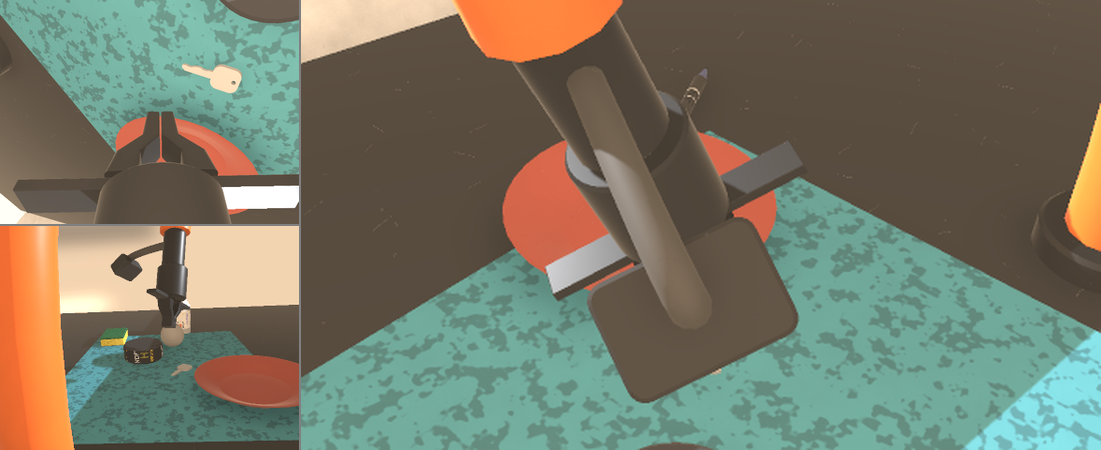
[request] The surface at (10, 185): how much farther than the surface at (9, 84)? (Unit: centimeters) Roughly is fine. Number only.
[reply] 41
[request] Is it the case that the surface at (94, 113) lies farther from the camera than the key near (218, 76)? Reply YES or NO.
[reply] YES
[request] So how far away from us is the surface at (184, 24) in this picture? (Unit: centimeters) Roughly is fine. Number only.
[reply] 19
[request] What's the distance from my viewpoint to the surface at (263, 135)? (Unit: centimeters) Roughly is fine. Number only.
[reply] 23
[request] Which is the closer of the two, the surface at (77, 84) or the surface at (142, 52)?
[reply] surface at (142, 52)
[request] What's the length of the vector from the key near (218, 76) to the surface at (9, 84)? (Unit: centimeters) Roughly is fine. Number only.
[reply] 32
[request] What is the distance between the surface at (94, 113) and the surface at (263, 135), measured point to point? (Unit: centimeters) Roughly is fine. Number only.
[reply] 21
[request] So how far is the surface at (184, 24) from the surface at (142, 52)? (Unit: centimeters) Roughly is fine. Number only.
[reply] 5
